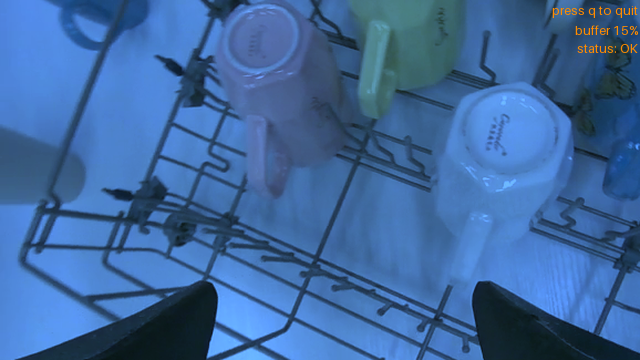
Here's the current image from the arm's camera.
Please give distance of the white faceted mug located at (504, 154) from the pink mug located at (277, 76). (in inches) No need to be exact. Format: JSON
{"result_in": 5}
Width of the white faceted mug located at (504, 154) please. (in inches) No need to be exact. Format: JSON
{"result_in": 4}
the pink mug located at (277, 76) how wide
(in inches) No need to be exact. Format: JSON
{"result_in": 3}
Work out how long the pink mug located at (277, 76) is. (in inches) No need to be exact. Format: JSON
{"result_in": 5}
